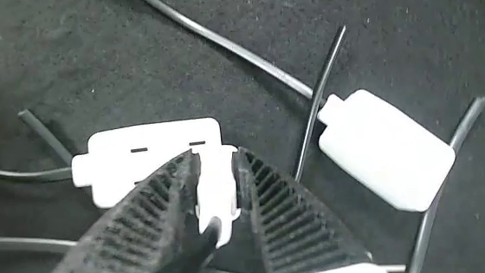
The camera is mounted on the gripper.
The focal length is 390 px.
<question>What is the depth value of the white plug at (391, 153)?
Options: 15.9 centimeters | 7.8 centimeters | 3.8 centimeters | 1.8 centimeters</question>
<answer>15.9 centimeters</answer>
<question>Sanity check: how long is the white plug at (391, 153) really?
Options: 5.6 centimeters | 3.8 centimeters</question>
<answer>5.6 centimeters</answer>
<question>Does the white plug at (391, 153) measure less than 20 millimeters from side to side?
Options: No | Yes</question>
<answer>No</answer>
